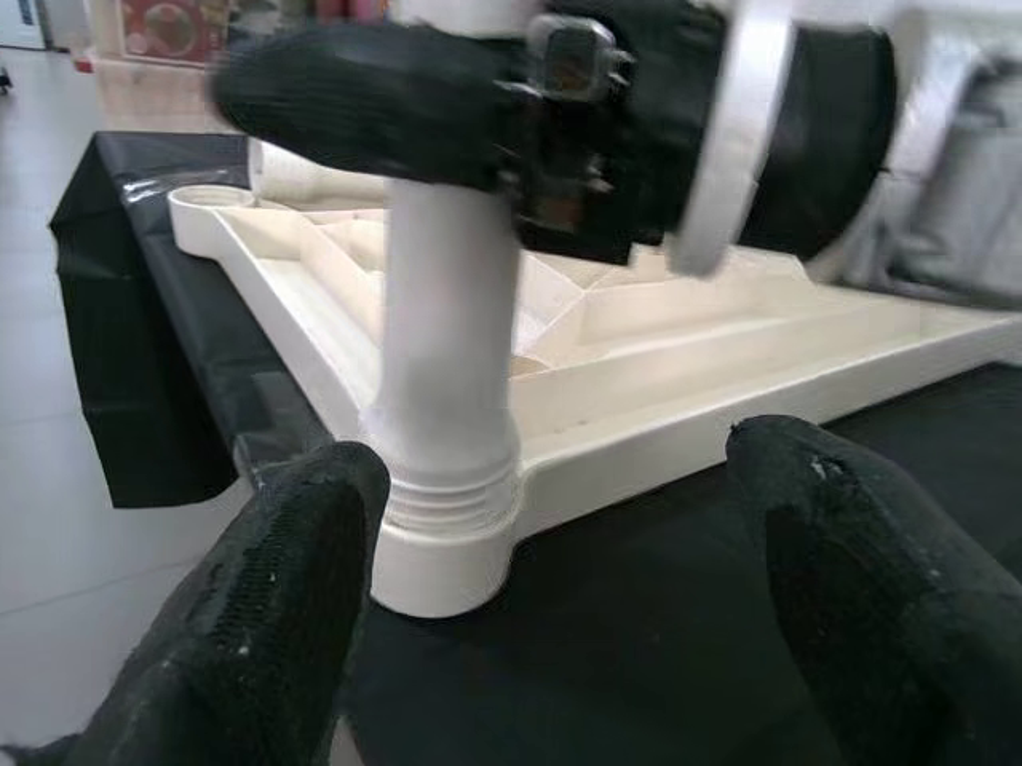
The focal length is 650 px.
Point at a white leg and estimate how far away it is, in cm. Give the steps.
Position in the image: (438, 423)
Opposite edges: (377, 399), (507, 399)
Span in pixels = 507 - 377 = 130 px
Physical span ≈ 3.8 cm
Depth = focal length · physical span / span in pixels = 650 · 3.8 / 130 = 19.0 cm
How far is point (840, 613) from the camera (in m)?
0.070
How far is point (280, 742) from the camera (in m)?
0.062
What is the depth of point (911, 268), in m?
0.112
